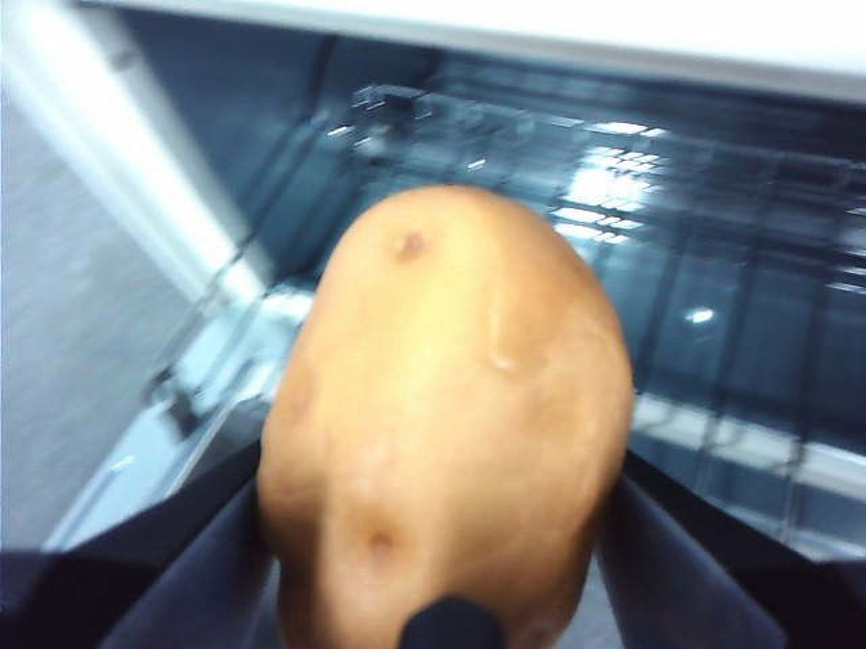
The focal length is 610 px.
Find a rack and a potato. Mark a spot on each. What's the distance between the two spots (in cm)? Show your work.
Rack: pixel (731, 204), depth ≈ 26.7 cm
Potato: pixel (447, 418), depth ≈ 7.8 cm
Difference in the image plane ≈ 14.0 cm
Depth difference = 26.7 − 7.8 = 18.9 cm
Straight-line distance = √(difference in the image plane² + depth difference²) = √(14.0² + 18.9²) = 23.5 cm
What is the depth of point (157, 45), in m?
0.172
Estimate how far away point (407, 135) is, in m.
0.298
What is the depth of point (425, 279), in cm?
8.6
